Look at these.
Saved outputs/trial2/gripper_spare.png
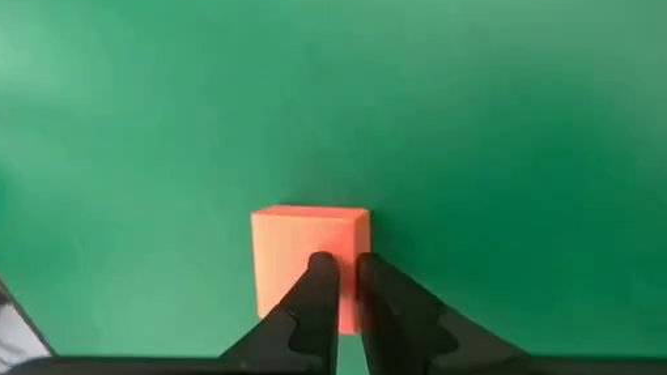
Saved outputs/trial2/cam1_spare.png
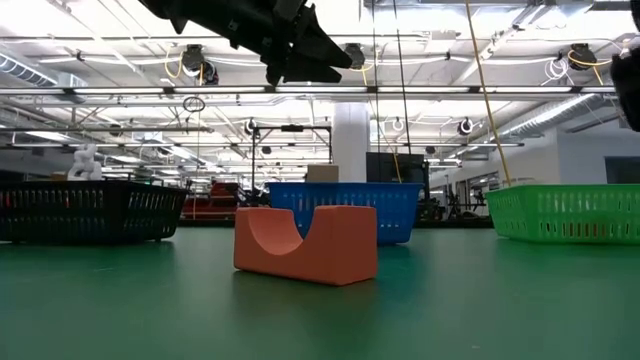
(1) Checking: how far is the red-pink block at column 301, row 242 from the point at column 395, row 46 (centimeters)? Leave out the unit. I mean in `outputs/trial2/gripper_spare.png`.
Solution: 4.9
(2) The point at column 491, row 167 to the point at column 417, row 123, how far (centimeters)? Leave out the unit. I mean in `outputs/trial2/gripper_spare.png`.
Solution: 1.9
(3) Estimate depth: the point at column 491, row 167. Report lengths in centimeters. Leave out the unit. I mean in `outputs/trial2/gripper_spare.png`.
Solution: 9.5
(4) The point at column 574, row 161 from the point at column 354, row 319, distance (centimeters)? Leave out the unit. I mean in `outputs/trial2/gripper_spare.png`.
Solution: 5.8
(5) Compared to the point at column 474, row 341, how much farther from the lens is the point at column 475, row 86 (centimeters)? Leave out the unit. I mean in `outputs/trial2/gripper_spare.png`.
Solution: 3.0
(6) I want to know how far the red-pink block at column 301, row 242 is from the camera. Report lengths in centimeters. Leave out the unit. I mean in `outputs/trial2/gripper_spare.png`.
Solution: 9.8
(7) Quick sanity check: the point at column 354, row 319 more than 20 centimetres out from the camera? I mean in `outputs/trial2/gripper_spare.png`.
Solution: no
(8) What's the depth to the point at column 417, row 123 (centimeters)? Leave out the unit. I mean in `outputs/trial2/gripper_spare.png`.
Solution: 9.7
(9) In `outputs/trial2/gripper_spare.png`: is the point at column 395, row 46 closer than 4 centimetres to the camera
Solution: no
